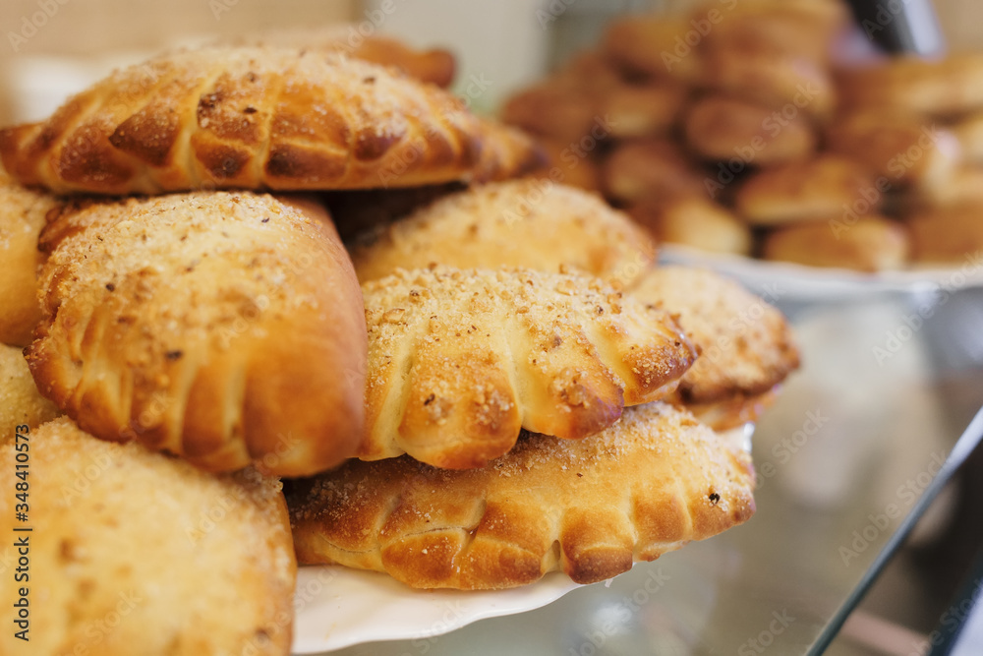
**Question:** What's the depth of the baked pastry at x=531, y=506 in this frame, in centimeters? No need to be exact.
**Answer:** about 25 centimetres

